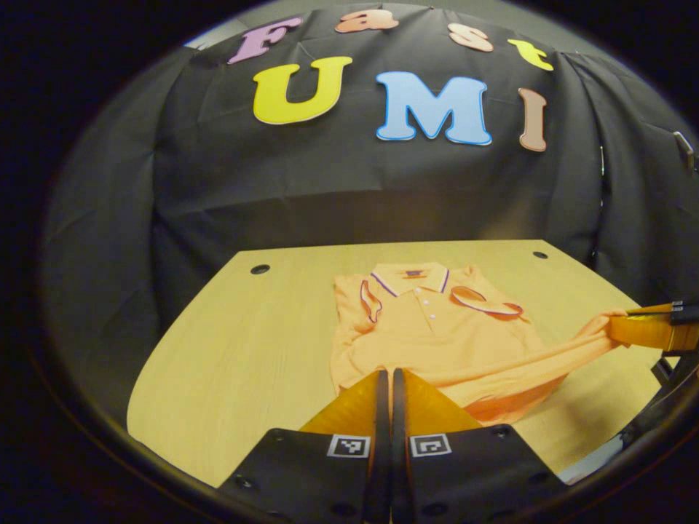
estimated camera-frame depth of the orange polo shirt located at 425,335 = 357 mm.
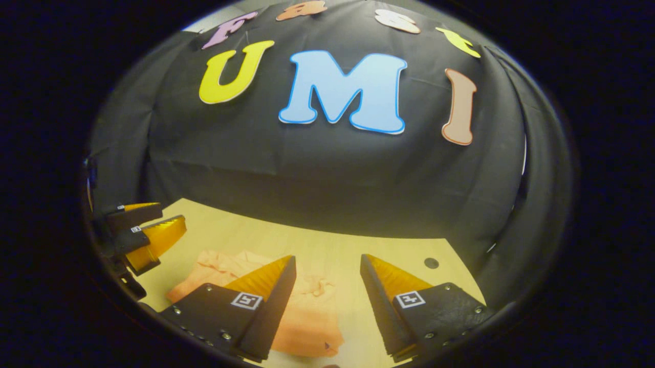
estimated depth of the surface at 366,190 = 438 mm.
